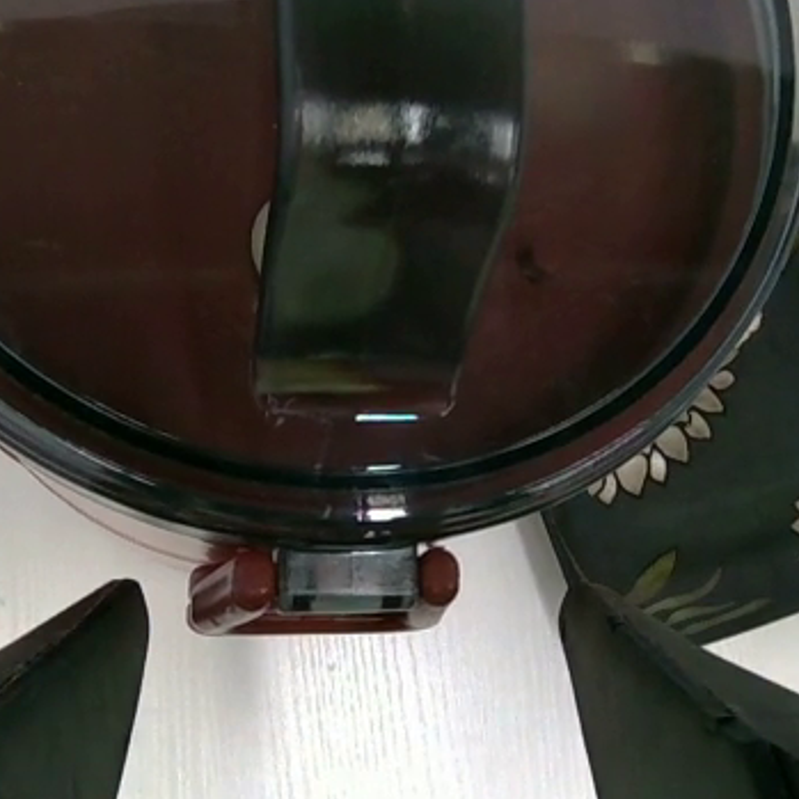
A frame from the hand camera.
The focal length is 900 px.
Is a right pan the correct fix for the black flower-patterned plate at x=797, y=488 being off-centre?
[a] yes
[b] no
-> a
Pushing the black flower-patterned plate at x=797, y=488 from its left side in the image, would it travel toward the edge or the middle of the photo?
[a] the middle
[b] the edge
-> b
